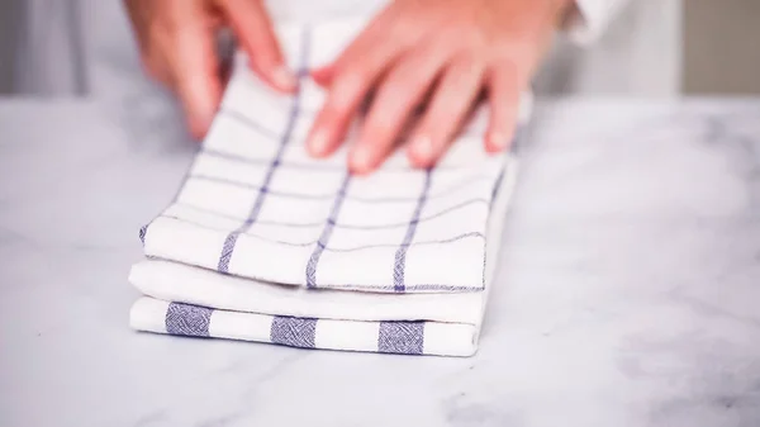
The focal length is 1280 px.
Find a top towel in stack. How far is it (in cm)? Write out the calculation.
Position in the image: (321, 231)
Opposite edges: (153, 219), (499, 242)
Size in pixels = √((499 - 153)² + (242 - 219)²) = 347 px
Physical size ≈ 17.0 cm
Depth = focal length × physical size / size in pixels = 1280 × 17.0 / 347 = 62.7 cm
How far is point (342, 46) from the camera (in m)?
0.800
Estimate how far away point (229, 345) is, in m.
0.617
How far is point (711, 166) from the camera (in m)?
0.761
